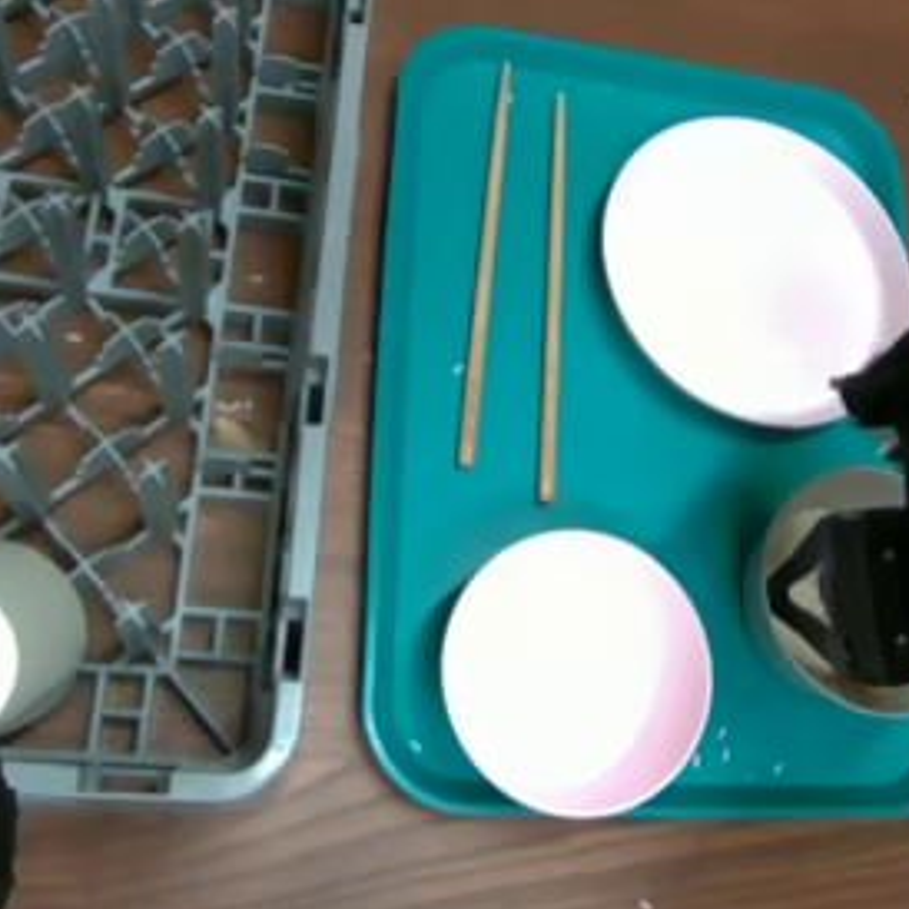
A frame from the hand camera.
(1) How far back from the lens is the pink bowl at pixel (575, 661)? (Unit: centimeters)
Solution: 48.1 centimeters
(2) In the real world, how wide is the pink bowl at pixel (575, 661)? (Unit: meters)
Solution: 0.120 meters
